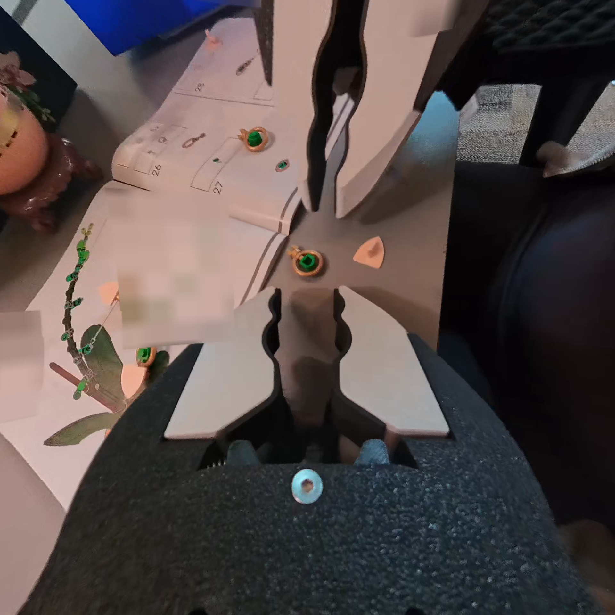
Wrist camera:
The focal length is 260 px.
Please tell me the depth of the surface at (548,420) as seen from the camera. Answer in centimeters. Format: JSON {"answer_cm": 18.5}
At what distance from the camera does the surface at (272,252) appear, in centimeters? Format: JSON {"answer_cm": 16.2}
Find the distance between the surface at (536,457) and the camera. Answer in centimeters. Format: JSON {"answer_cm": 19.8}
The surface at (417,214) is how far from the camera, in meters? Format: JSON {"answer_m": 0.150}
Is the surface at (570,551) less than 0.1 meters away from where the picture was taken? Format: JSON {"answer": false}
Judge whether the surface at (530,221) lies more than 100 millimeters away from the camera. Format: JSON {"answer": true}
